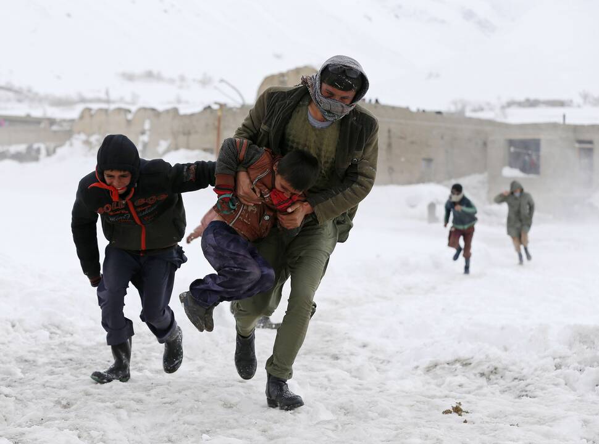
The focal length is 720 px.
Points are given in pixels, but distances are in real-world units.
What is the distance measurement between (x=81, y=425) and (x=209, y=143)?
30465mm

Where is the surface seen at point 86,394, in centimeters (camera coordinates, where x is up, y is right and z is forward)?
(-108, -133, 445)

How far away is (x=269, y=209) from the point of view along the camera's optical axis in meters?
4.20

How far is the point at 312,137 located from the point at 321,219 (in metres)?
0.49

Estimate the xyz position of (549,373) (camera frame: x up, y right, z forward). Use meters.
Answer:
(-1.11, 1.84, 5.25)

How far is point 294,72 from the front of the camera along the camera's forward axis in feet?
101

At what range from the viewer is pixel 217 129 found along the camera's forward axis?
3231cm

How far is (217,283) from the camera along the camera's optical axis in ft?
13.6

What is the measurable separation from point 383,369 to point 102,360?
7.48 feet

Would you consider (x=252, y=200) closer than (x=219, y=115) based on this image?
Yes

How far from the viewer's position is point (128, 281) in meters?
4.64

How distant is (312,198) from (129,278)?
1345 mm

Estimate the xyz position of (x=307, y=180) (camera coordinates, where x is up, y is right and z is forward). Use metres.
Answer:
(0.23, 0.04, 4.02)

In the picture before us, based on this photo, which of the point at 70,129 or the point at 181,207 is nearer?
the point at 181,207

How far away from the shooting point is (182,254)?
4.89 metres

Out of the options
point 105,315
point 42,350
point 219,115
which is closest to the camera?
point 105,315

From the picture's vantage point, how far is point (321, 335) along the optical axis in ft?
23.8

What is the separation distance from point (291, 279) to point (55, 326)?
9.47 ft

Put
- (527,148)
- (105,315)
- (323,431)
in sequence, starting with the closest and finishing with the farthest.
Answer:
1. (323,431)
2. (105,315)
3. (527,148)

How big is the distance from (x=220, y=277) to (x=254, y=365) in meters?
0.76

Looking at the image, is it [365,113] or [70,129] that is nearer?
[365,113]

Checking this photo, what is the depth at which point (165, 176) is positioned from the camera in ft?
14.6

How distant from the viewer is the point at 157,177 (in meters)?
4.42
